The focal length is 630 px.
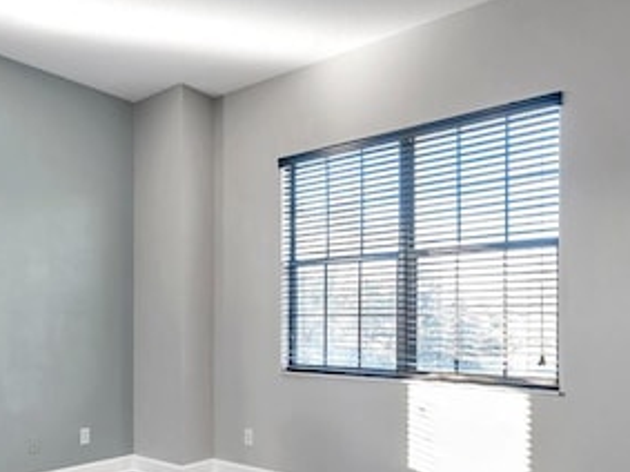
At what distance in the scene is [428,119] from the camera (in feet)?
13.0

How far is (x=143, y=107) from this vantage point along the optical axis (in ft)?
16.8

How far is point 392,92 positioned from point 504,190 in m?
1.00

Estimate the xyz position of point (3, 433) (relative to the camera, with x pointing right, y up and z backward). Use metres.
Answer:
(-2.11, -1.33, -3.91)

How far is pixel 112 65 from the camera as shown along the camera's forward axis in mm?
4449

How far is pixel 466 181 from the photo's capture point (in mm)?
3769

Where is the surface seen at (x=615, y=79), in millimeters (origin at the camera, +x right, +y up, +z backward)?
(1431, 727, -3332)

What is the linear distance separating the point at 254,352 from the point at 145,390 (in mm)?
971

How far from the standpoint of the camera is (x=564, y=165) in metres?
3.42

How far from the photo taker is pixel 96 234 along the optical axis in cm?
474

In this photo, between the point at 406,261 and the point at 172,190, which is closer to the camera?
the point at 406,261

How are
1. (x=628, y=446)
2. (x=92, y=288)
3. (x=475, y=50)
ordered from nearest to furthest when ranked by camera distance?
(x=628, y=446) → (x=475, y=50) → (x=92, y=288)

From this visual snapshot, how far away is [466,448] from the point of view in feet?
11.5

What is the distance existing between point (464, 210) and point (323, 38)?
143cm

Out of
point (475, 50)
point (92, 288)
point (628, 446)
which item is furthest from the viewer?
point (92, 288)

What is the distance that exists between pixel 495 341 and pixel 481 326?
0.12 meters

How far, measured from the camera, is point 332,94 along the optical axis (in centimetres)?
444

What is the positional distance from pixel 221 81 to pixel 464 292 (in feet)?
7.92

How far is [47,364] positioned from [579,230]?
11.5 ft

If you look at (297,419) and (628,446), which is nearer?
(628,446)

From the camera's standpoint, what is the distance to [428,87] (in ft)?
13.1

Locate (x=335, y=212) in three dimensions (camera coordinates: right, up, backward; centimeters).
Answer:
(12, 14, -436)
